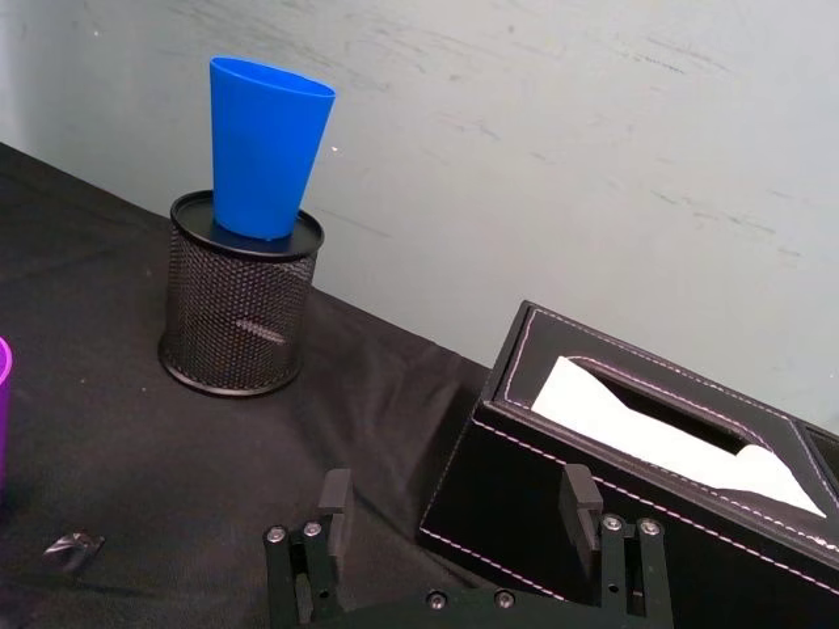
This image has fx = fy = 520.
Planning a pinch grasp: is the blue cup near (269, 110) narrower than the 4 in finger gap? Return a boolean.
true

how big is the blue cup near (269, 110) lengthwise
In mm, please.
Probably 94 mm.

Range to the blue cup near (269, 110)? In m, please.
Maybe 0.240 m.

